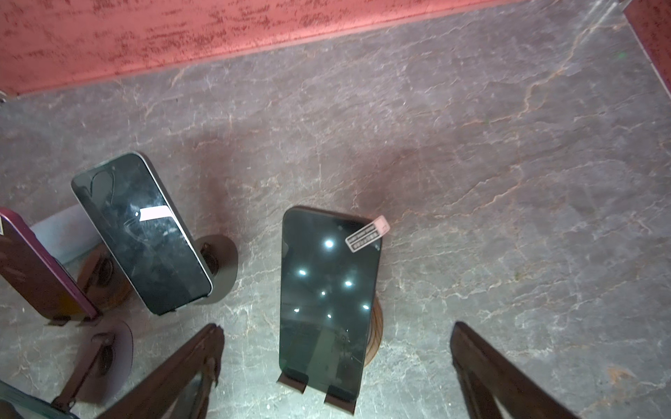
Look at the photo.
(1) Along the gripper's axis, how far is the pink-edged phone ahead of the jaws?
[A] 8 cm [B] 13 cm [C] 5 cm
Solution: [B] 13 cm
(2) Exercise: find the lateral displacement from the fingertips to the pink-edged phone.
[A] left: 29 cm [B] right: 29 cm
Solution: [A] left: 29 cm
